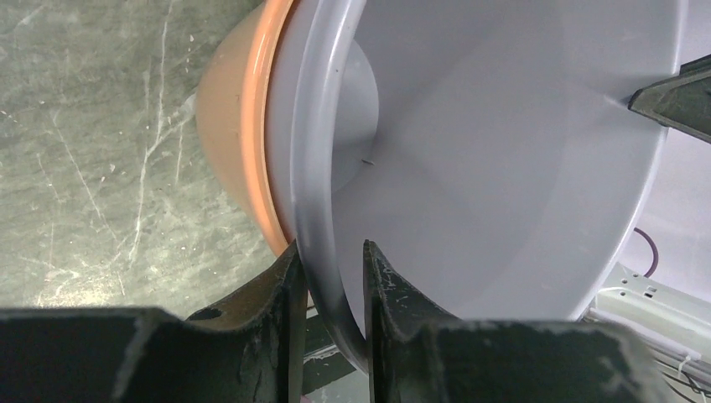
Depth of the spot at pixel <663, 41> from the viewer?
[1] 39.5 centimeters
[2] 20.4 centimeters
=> 2
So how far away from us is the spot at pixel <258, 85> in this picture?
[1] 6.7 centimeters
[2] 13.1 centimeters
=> 2
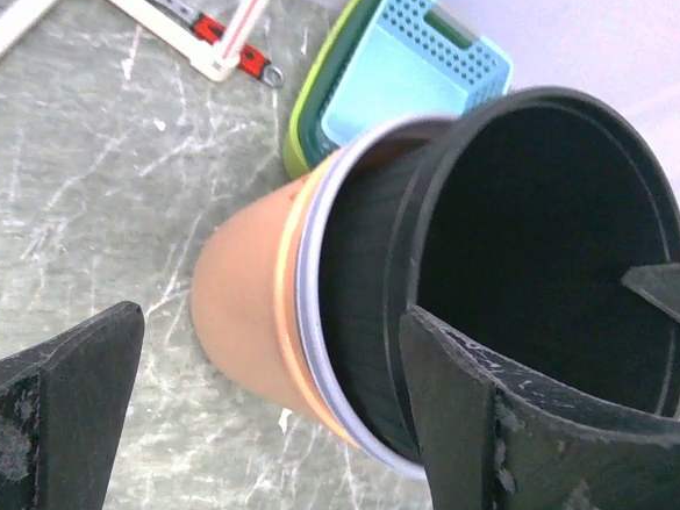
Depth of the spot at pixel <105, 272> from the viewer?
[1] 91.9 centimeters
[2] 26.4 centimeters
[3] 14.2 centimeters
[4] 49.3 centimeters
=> 4
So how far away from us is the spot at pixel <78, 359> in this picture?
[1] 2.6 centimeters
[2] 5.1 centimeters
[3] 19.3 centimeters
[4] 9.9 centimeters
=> 4
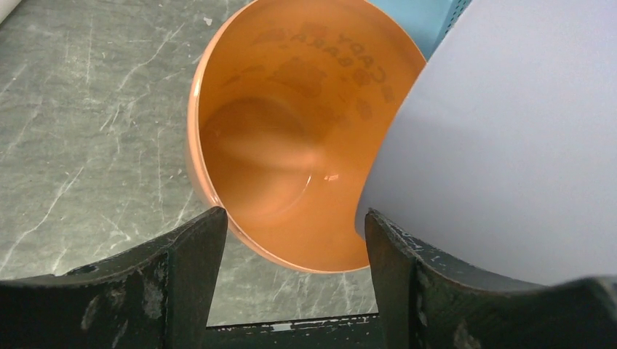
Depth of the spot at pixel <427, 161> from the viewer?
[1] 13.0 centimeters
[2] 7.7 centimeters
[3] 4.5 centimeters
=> 1
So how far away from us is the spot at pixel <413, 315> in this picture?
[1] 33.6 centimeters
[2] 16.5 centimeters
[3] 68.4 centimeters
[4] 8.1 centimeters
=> 4
